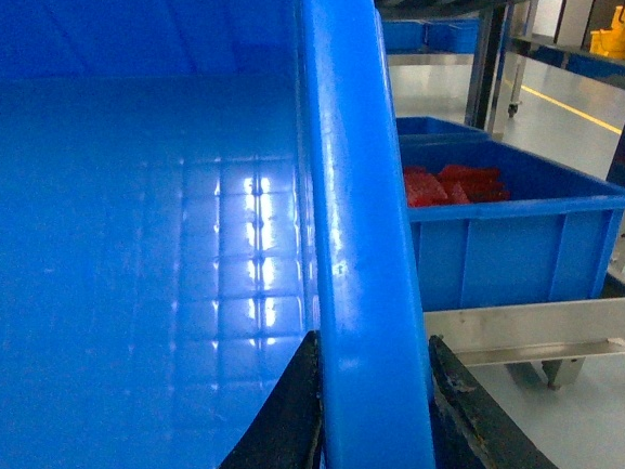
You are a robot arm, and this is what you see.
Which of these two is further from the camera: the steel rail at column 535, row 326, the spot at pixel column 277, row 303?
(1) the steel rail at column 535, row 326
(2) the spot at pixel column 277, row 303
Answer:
(1) the steel rail at column 535, row 326
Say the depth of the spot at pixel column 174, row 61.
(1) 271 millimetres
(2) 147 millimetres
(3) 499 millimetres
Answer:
(1) 271 millimetres
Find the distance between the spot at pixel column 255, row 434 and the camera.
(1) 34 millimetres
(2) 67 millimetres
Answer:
(2) 67 millimetres
